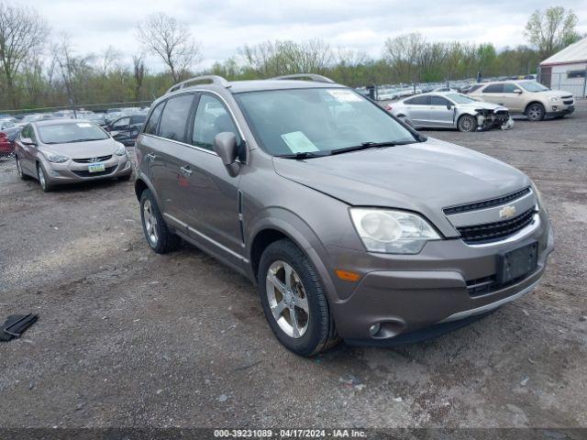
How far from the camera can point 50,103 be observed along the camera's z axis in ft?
123

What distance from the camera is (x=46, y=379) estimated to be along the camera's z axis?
3.21 m

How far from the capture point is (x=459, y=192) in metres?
2.75

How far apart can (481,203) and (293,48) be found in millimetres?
55471

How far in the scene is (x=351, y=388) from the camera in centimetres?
292

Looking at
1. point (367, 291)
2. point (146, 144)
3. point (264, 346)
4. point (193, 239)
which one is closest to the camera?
point (367, 291)

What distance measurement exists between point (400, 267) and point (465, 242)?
40 cm

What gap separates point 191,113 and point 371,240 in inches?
102

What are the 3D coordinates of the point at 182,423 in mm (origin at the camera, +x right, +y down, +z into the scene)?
(-630, 1153, 2695)

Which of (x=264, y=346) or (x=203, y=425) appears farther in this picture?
(x=264, y=346)

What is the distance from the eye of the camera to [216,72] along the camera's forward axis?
192 ft

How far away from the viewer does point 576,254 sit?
4.77 m

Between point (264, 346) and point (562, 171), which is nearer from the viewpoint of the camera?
point (264, 346)

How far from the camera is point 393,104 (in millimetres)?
19172

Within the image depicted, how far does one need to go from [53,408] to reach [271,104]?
264 cm

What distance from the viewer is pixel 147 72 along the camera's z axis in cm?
4731

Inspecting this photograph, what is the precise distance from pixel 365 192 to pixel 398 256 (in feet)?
1.41

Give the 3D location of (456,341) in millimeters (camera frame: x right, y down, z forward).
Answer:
(1125, 840, 3297)

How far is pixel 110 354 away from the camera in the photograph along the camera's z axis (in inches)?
136

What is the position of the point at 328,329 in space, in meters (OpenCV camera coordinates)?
(0.21, 0.66, 2.89)

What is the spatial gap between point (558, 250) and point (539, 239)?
2226 millimetres

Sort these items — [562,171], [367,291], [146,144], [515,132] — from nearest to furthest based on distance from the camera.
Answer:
[367,291] < [146,144] < [562,171] < [515,132]
